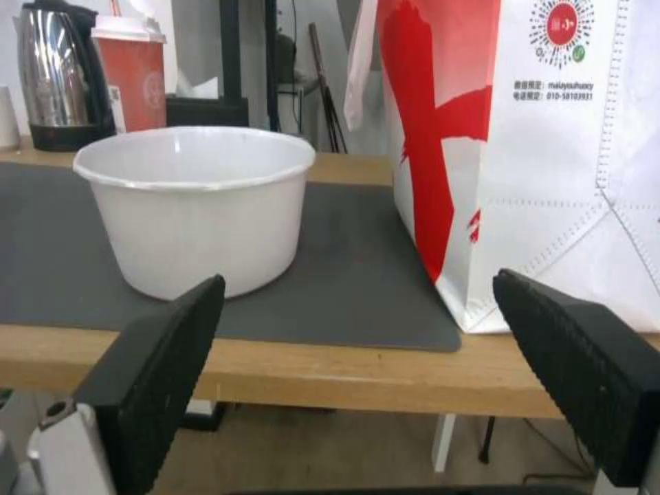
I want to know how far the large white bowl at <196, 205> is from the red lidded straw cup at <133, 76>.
It's about 0.282 m.

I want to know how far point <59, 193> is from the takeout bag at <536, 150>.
It's about 0.647 m.

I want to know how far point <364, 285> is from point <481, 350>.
It's about 0.123 m.

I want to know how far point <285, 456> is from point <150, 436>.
It's about 1.248 m.

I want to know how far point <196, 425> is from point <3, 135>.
It's about 0.898 m.

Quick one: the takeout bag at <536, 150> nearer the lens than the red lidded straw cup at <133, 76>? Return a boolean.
true

